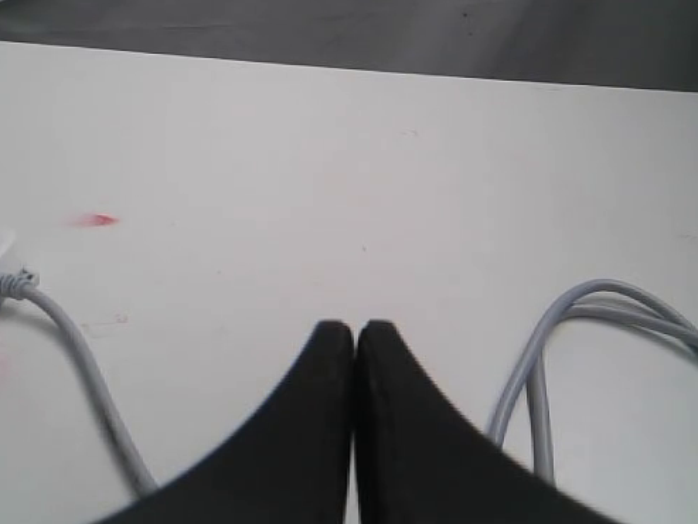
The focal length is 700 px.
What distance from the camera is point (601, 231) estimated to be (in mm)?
481

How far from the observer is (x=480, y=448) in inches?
3.11

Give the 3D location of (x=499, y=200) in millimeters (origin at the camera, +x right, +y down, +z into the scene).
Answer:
(109, -45, 507)

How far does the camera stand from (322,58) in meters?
1.271

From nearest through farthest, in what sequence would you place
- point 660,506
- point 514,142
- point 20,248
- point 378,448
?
point 378,448, point 660,506, point 20,248, point 514,142

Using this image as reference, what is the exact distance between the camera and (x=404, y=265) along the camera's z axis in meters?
0.440

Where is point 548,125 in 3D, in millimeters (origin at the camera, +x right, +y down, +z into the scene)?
(177, -121, 614)

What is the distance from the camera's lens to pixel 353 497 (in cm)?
11.0

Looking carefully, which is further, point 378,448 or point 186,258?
point 186,258

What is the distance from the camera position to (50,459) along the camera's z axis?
31.7cm

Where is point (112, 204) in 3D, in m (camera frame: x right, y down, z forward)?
(-0.163, -0.040, 0.480)

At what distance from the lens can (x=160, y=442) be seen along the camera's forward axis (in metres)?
0.326

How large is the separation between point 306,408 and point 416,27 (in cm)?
123.5

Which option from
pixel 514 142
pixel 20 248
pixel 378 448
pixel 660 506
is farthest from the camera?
pixel 514 142

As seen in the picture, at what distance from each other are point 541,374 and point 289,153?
27.4 centimetres

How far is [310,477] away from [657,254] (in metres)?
0.445

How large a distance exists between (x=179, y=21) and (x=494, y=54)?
576 mm

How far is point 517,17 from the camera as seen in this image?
122.4 cm

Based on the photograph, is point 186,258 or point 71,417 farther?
point 186,258

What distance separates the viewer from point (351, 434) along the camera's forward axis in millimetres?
107

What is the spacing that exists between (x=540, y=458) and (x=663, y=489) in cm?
5.4

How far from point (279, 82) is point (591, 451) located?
1.497ft

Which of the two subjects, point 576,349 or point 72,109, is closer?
point 576,349
